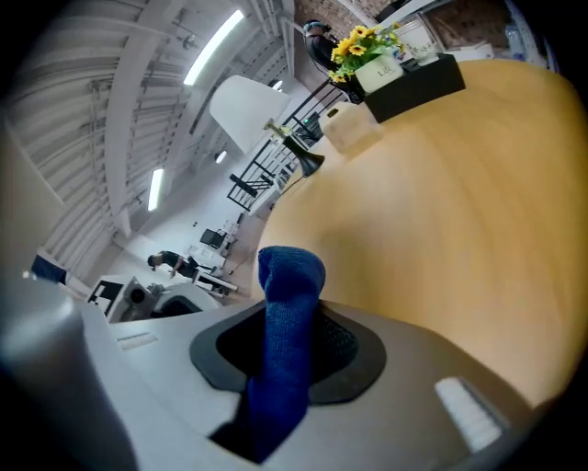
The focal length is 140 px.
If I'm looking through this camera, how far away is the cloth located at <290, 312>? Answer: 0.08 m.
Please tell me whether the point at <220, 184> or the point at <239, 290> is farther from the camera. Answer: the point at <220, 184>
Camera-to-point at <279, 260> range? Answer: 0.08 m from the camera.
